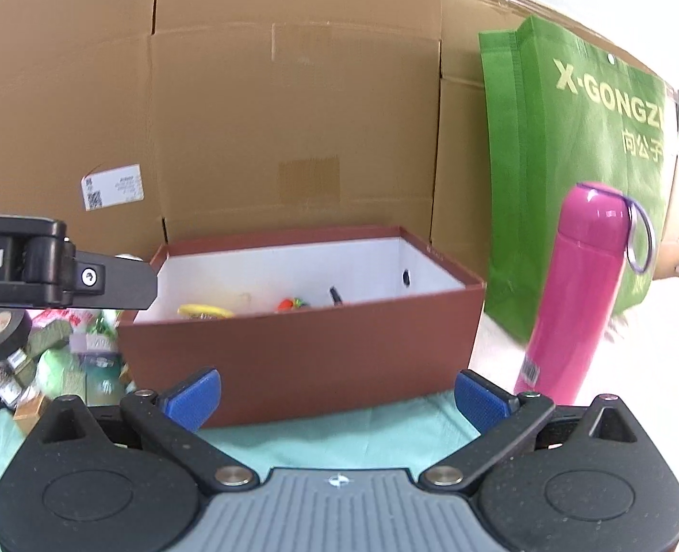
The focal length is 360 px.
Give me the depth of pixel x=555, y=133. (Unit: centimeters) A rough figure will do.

Pixel x=555, y=133 sits about 30 cm away.

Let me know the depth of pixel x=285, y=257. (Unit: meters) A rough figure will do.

I'd estimate 0.41 m.

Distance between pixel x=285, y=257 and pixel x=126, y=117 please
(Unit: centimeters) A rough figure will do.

Best guess: 25 cm.

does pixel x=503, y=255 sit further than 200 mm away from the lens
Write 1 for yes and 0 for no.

1

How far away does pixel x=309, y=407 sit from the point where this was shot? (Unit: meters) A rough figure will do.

It's about 0.27 m away.

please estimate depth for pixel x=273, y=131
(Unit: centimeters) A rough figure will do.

It's about 37 cm away.

